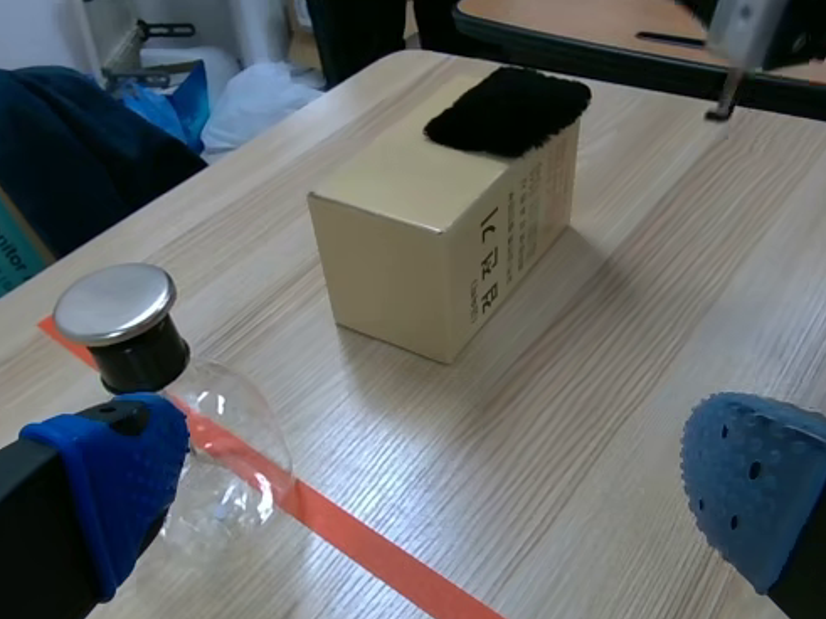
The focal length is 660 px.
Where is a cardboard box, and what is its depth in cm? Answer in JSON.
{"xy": [433, 231], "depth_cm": 35.2}
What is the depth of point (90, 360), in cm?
47.1
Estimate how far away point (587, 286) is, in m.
0.453
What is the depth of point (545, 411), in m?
0.389
